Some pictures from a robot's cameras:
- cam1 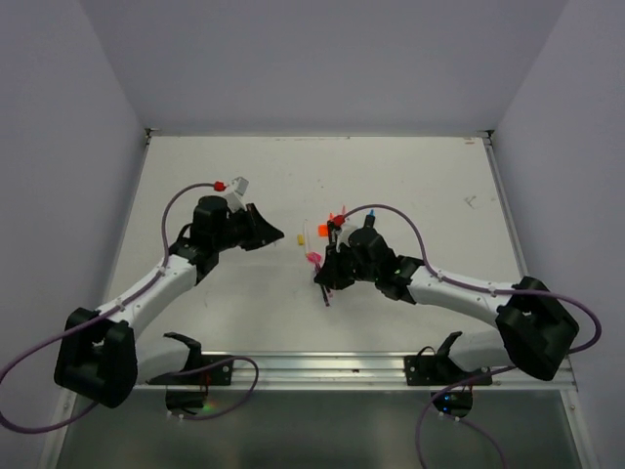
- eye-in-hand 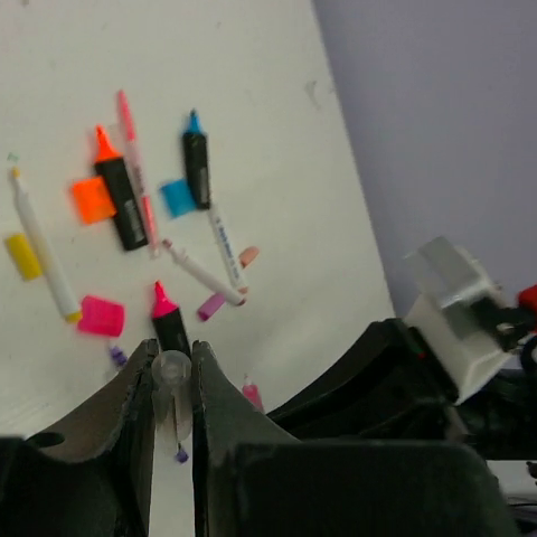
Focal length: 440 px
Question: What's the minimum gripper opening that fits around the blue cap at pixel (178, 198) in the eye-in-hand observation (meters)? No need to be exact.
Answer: 0.03 metres

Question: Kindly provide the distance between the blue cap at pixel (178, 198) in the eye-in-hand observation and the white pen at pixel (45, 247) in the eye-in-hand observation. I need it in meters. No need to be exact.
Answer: 0.14 metres

